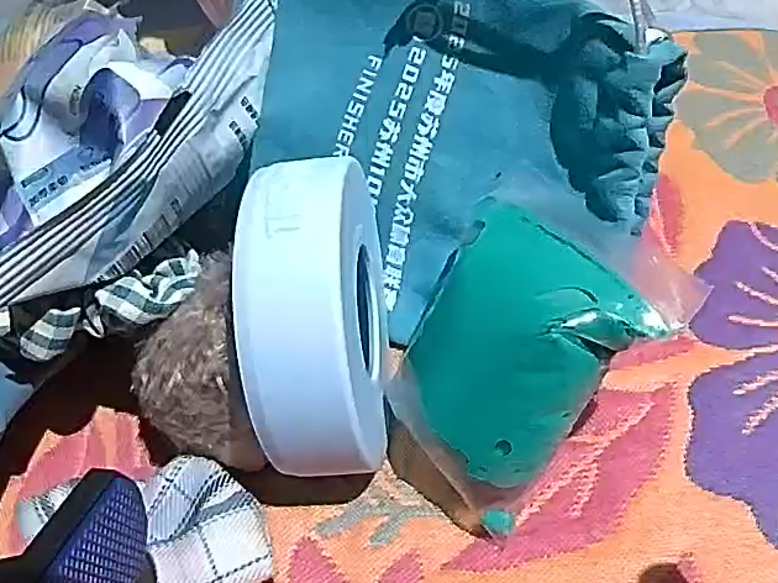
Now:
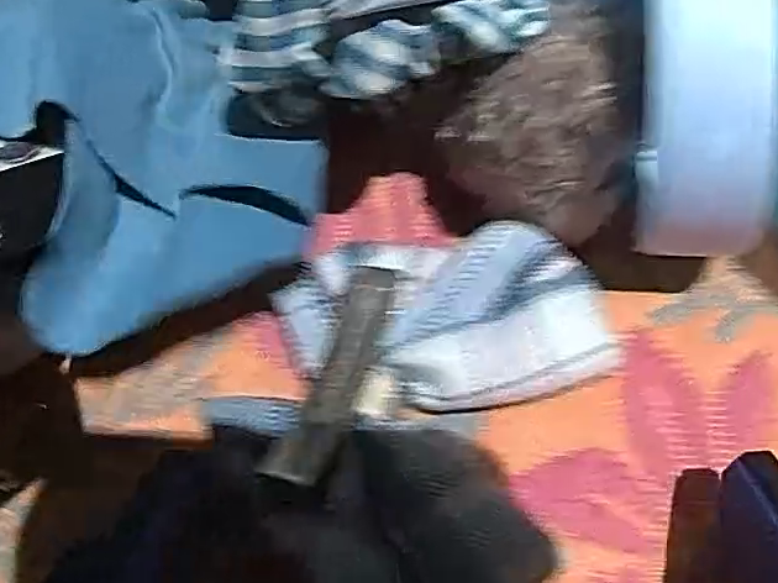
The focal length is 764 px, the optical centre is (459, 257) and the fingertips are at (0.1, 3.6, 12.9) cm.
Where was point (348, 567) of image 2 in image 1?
out of view
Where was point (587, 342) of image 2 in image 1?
[249, 555]
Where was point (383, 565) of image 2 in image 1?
out of view
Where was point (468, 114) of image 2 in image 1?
[137, 371]
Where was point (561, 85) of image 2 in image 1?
[191, 349]
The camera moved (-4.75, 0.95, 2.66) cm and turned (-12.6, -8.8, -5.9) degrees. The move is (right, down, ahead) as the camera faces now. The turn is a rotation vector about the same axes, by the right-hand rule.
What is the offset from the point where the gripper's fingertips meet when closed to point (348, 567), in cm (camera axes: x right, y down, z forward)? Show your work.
Match in image 1: out of view, so can't triangulate
Depth ≈ 11.4 cm
Right of the camera ≈ -1.8 cm
Down from the camera ≈ 4.9 cm
Offset = (right, down, depth) - fingertips = (-1.8, 4.9, 11.4) - (0.1, 3.6, 12.9) = (-1.9, 1.3, -1.5) cm
Is that point where the fingertips would close? yes
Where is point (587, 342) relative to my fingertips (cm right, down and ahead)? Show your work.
Match in image 1: (249, 555)
Lens distortion: too large to triangulate
Depth ≈ 13.3 cm
Right of the camera = (x - centre x) * depth / focal length = (587 - 459) * 13.3 / 764 = 2.2 cm
Down from the camera = (y - centre y) * depth / focal length = (342 - 257) * 13.3 / 764 = 1.5 cm
Offset = (right, down, depth) - fingertips = (2.2, 1.5, 13.3) - (0.1, 3.6, 12.9) = (2.1, -2.1, 0.4) cm
Is that point where the fingertips would close? no
